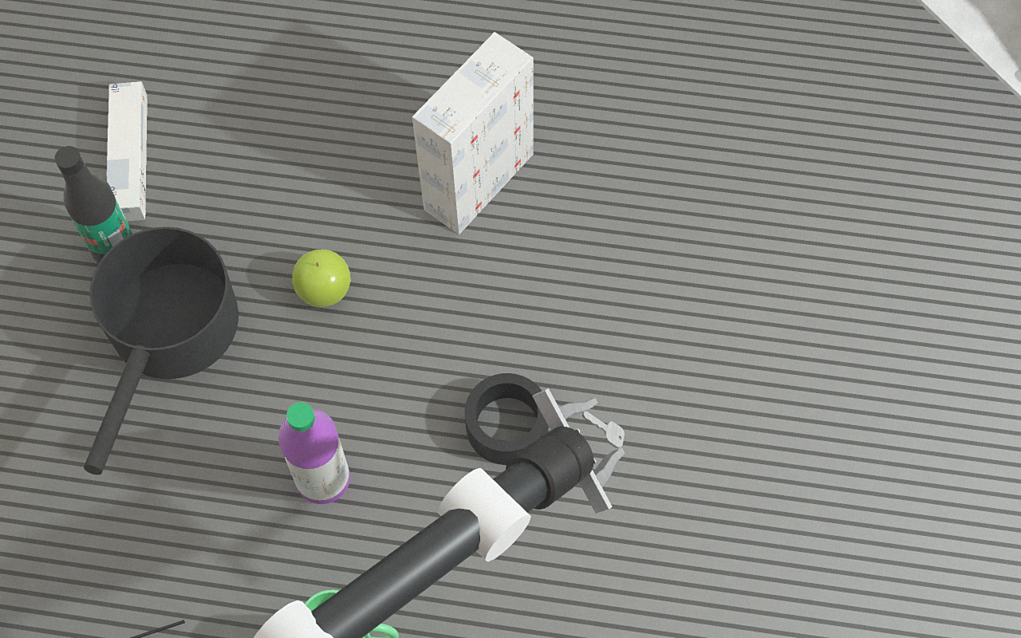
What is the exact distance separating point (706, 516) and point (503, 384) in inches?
11.55

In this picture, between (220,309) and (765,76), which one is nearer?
(220,309)

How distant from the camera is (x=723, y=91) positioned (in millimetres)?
2182

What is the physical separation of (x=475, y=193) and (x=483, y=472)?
640 millimetres

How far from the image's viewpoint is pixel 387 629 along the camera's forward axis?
5.834 feet

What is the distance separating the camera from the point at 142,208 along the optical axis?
6.870 ft

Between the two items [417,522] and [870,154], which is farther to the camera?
[870,154]

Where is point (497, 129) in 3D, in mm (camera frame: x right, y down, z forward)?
(-16, -236, 1981)

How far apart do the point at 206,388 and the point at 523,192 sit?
1.604 feet

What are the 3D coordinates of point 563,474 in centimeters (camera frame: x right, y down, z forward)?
(5.1, 15.0, 153.3)

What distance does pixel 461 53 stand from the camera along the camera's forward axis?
2.215 m

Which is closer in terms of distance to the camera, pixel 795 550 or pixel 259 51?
pixel 795 550

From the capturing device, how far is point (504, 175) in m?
2.099

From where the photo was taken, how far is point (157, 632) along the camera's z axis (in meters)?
1.869

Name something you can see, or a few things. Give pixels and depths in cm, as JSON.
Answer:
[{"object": "bottle", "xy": [91, 204], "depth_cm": 194.2}, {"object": "box", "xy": [128, 147], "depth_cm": 211.4}]

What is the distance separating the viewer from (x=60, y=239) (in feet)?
6.880

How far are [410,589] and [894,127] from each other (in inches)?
42.56

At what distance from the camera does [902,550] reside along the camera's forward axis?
6.238 ft
